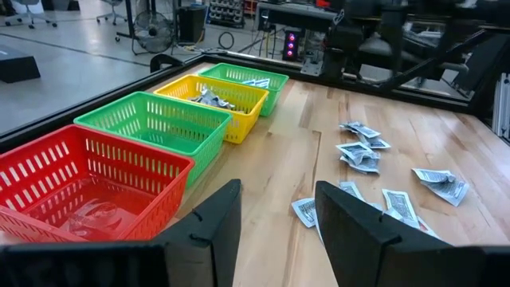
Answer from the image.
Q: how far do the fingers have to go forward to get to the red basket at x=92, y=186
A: 154 mm in the pointing direction.
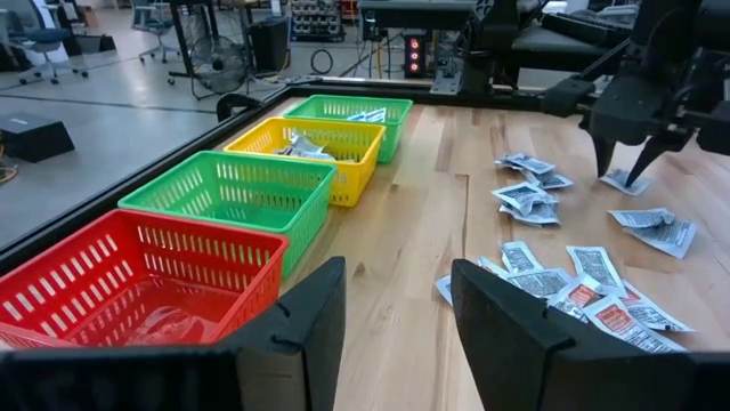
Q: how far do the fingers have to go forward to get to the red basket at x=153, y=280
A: 165 mm in the pointing direction.
